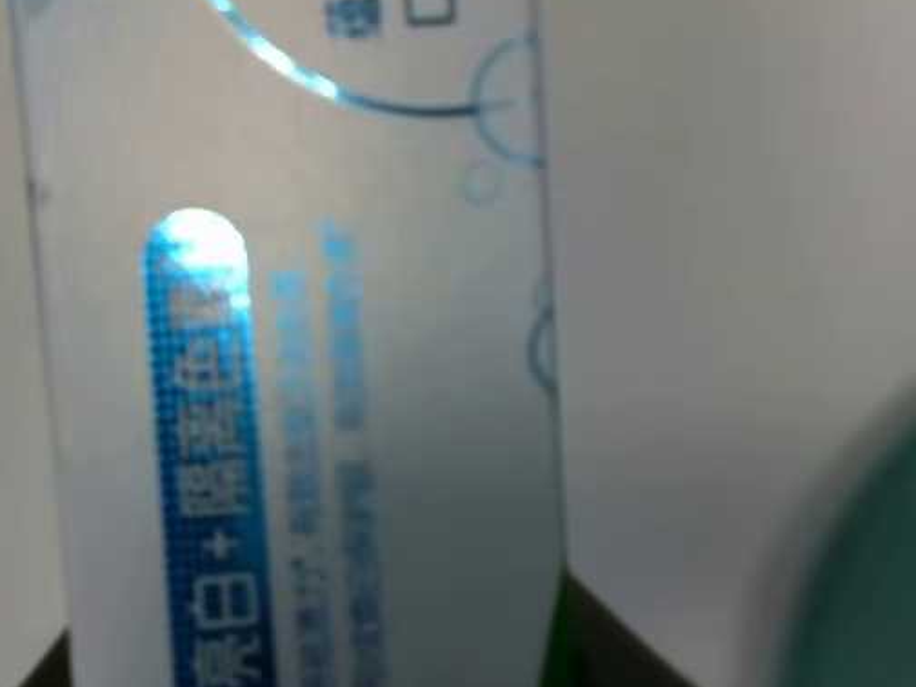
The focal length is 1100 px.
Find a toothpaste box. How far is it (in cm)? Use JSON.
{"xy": [288, 157], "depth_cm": 8.1}
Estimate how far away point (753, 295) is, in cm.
21.6
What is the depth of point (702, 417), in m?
0.229
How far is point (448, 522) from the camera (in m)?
0.084
